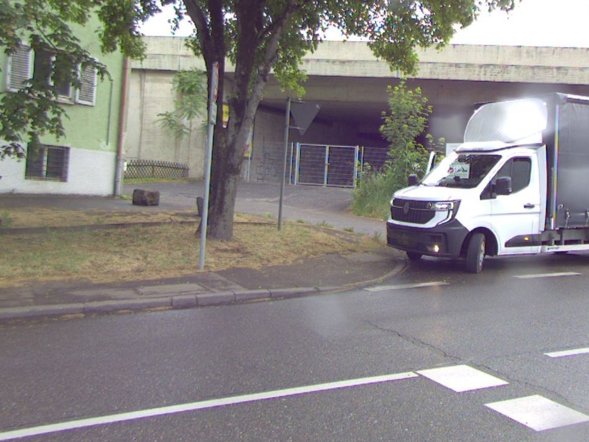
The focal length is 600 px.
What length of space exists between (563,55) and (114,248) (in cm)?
2510

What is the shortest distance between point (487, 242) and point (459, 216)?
1000mm

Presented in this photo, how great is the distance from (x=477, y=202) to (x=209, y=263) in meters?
4.73

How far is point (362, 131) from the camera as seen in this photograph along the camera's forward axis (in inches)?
1930

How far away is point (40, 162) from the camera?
1719cm

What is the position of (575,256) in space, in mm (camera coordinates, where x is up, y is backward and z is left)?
(-738, -12469, -6010)

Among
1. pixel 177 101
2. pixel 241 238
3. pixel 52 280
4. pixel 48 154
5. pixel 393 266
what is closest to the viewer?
pixel 52 280

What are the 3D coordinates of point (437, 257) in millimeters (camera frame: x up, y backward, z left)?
(-672, -11440, -2756)

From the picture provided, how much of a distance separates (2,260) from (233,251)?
3.53 meters

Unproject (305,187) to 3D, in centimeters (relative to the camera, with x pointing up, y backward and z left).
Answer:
(144, -2685, -53)

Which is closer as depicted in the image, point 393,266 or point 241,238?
point 393,266

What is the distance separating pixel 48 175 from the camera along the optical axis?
57.0ft

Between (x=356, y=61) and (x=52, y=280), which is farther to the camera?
(x=356, y=61)

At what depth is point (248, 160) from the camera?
36.0 meters

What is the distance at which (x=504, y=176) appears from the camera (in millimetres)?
10386

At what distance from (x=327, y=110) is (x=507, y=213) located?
30280 mm

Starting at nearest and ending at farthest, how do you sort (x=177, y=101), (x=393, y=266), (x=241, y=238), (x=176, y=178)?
(x=393, y=266), (x=241, y=238), (x=176, y=178), (x=177, y=101)

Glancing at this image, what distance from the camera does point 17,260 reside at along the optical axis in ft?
30.4

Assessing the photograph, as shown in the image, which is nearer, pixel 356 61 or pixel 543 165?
pixel 543 165

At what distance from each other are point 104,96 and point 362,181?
9.32 meters

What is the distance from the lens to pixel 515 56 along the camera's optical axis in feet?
93.0

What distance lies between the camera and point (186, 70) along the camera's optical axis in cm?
3169

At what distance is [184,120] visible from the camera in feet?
107
